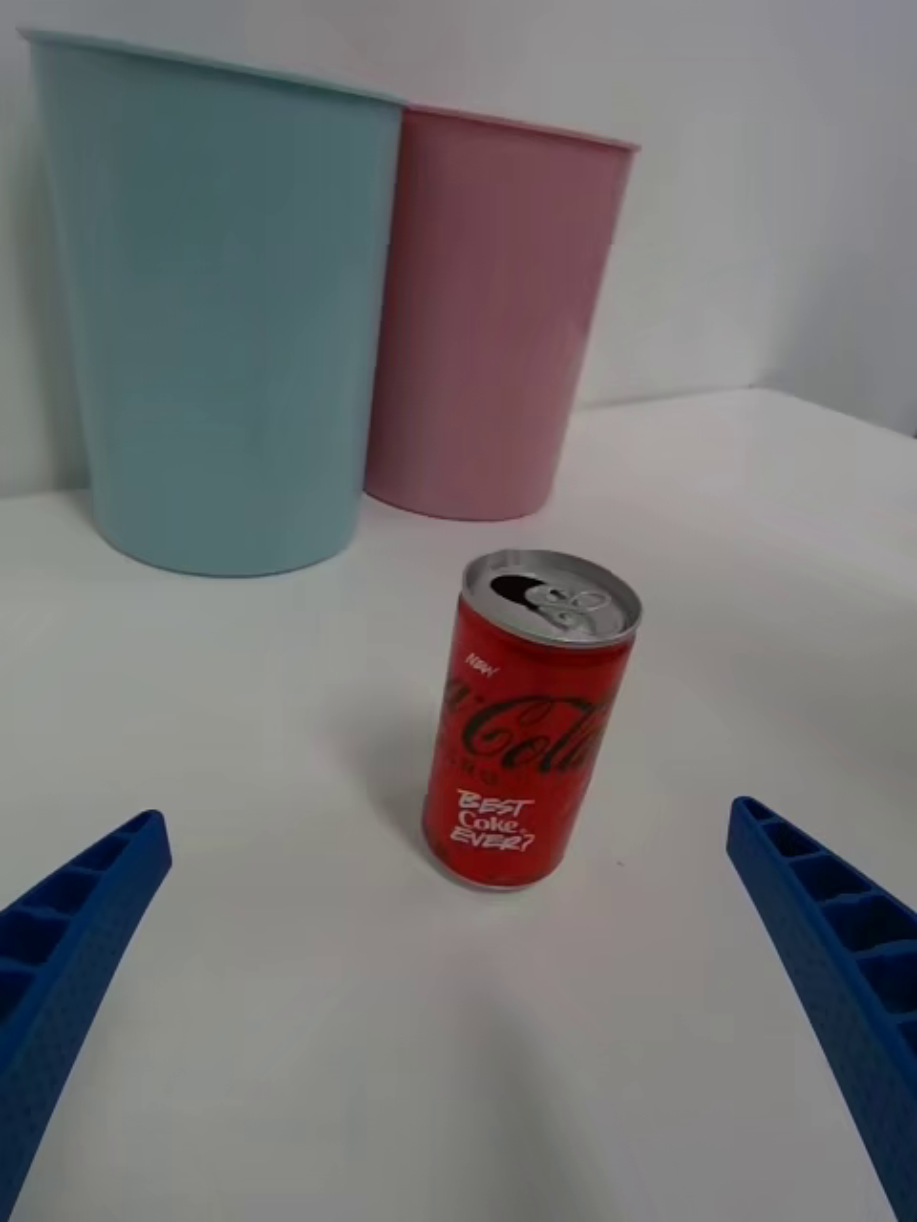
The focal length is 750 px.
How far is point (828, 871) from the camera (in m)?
0.125
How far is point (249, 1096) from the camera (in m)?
0.188
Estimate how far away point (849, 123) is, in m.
0.773
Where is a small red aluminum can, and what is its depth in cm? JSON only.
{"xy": [526, 726], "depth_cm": 21.0}
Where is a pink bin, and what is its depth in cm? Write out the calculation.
Location: (491, 317)
Edges: (450, 518), (520, 123)
Size in the image = sqrt((520 - 450)^2 + (518 - 123)^2) = 401 px
True size ≈ 21.6 cm
Depth = focal length * true size / size in the image = 750 * 21.6 / 401 = 40.4 cm
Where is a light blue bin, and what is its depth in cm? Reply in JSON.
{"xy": [205, 317], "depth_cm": 31.9}
